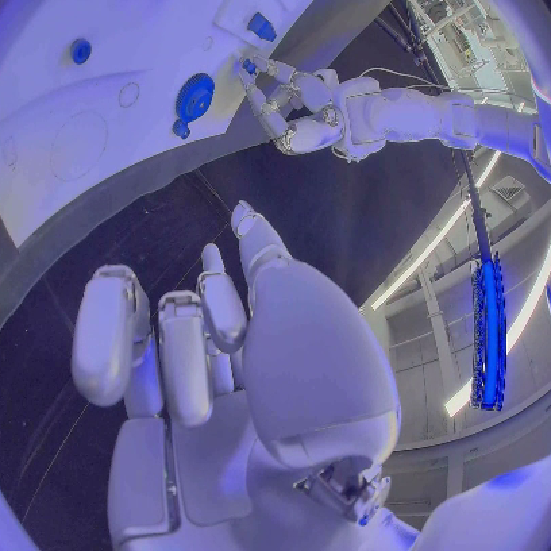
> Measured from the camera, is point [281, 189] farther than point [131, 165]?
Yes.
> whats closer to the camera point [165, 230] or point [254, 185]
point [165, 230]
> How far is point [390, 223] from me, looking through this camera? (in millimeters) No need to be exact. Number only.
896
> the depth at point [270, 185]? (in millimeters) No need to be exact. Number only.
914
> What's the depth to point [228, 174]? (in millimeters) No need to be exact. Number only.
913
> Please give distance of point [228, 174] from point [131, 165]. (in millimeters) No need to be exact. Number only.
799
